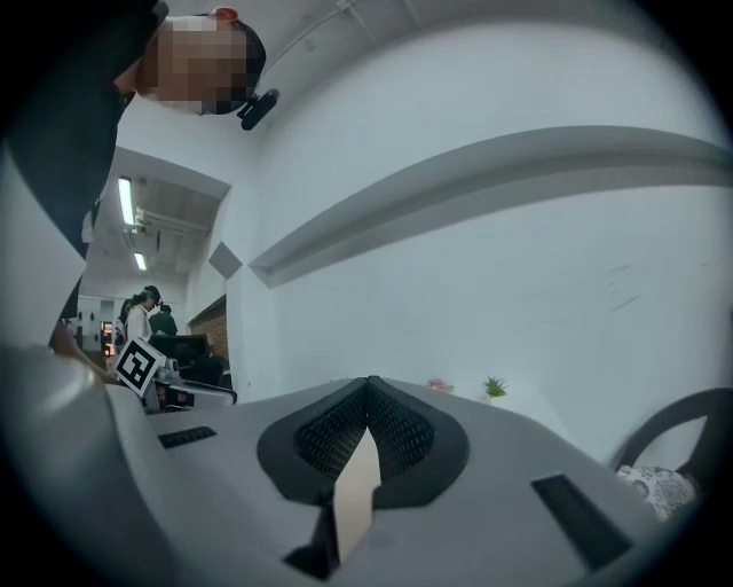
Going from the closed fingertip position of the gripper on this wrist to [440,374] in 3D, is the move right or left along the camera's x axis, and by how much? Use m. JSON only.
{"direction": "right", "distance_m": 0.243}

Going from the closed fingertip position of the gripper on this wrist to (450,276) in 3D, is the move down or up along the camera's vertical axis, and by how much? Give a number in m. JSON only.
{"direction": "up", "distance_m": 0.102}

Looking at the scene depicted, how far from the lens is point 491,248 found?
18.25 inches

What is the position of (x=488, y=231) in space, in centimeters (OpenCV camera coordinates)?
(38.6, -19.6, 47.1)

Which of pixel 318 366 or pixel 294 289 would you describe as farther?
pixel 294 289

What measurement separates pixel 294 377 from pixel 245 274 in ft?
2.334

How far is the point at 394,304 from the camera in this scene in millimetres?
624

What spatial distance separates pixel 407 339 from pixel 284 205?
88.0 cm

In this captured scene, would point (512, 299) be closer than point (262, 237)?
Yes

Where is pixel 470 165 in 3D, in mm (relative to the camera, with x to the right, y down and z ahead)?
(337, -417, 446)

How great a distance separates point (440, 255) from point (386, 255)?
0.669ft

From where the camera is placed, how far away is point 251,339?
36.25 inches

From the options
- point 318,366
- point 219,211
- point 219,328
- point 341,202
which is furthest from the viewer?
point 219,328

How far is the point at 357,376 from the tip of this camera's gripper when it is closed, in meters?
0.639

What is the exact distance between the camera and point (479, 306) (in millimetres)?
472

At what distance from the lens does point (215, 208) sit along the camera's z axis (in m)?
2.047

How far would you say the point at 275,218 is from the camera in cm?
84.5

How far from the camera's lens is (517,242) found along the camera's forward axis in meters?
0.422

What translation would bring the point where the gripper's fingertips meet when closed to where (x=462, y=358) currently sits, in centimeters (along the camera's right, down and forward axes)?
(30.1, 15.3, 37.4)

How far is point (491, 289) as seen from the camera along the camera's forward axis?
1.498 ft

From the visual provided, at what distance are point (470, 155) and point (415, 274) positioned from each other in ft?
1.418

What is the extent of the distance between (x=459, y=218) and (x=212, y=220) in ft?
11.090

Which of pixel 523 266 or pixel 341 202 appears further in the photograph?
pixel 341 202

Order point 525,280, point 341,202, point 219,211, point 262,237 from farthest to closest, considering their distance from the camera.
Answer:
point 219,211 > point 262,237 > point 341,202 > point 525,280

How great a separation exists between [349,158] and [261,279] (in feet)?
2.989

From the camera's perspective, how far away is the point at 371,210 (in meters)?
0.671

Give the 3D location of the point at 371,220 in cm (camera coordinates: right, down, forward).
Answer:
(1.7, -30.7, 71.1)
